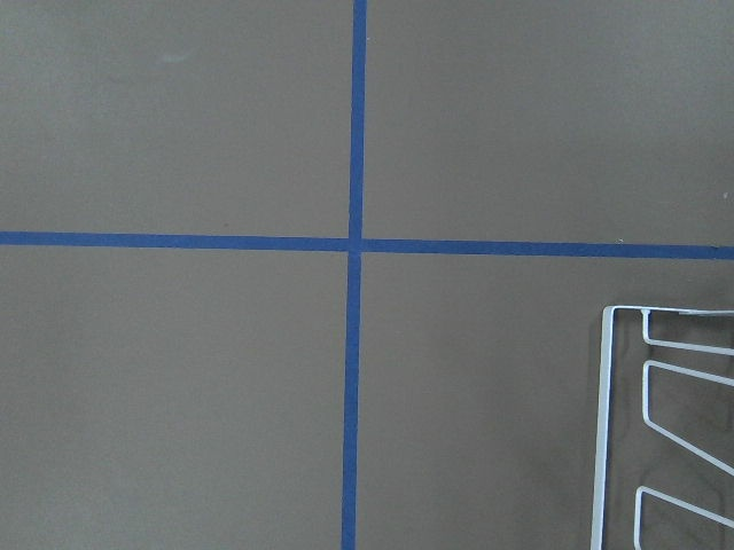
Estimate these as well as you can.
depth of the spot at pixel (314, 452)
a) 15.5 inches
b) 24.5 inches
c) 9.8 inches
a
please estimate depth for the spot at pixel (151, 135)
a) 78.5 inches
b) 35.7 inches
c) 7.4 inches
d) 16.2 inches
d
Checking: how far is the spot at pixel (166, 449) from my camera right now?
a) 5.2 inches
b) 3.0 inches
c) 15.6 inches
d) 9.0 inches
c
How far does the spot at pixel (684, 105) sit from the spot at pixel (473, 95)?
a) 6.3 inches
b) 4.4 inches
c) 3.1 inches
a
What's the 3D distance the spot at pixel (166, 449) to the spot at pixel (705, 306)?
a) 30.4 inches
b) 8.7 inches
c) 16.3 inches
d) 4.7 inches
c
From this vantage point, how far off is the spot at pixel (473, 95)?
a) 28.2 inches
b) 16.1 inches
b
